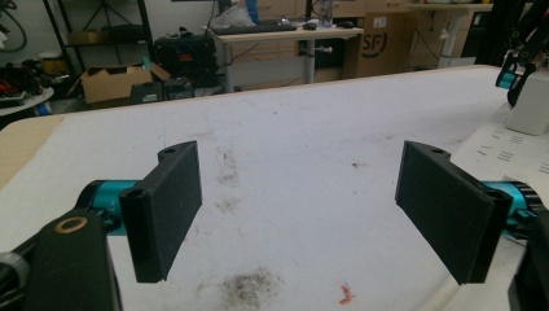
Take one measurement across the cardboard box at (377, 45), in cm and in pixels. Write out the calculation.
True size: about 57.6 cm
Edges: (346, 45), (411, 45)
Size in the image = 411 - 346 = 65 px
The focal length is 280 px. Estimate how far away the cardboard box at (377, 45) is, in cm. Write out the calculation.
Depth = focal length * true size / size in the image = 280 * 57.6 / 65 = 248.1 cm
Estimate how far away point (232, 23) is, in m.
1.54
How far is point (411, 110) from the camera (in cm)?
38.6
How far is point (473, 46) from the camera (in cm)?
259.4
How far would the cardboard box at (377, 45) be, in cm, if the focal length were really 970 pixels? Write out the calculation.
Depth = focal length * true size / size in the image = 970 * 57.6 / 65 = 859.6 cm
